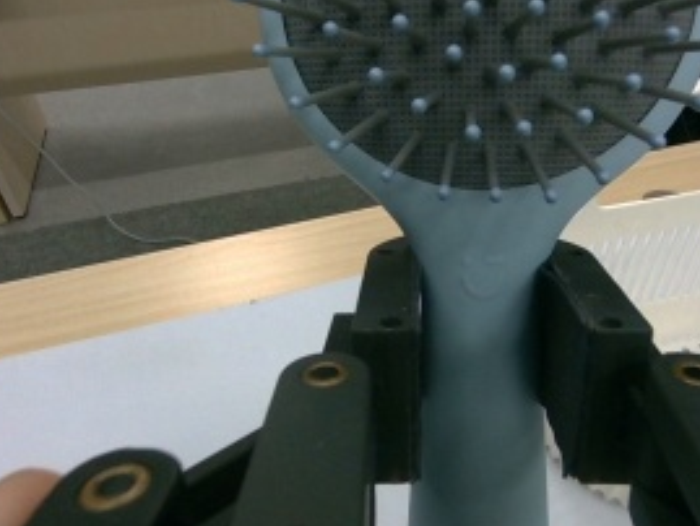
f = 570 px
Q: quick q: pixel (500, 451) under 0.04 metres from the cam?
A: No
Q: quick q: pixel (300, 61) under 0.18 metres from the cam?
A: Yes
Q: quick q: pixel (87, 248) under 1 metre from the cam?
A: No
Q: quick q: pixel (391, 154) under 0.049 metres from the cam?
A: No
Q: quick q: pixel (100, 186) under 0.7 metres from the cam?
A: No
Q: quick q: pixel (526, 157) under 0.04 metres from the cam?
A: No
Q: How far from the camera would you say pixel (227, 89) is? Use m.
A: Approximately 2.301 metres
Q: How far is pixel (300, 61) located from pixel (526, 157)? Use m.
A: Approximately 0.036 metres
